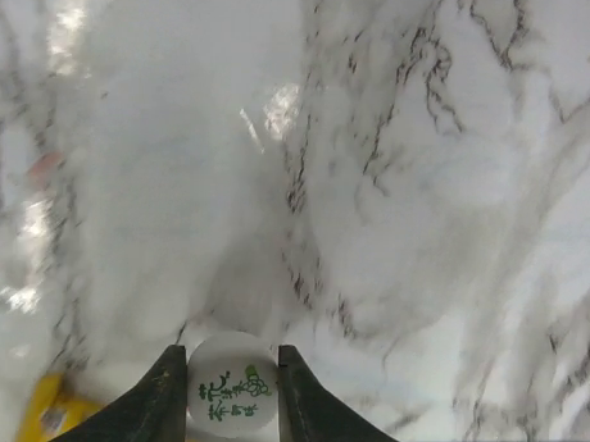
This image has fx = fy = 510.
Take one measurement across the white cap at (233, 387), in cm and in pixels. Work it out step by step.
Physical size ≈ 3.1 cm
Opposite edges: (233, 332), (233, 437)
Size in the image = 437 − 332 = 105 px
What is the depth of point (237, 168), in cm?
17.7
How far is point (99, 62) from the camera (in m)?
0.16
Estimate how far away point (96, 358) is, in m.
0.19
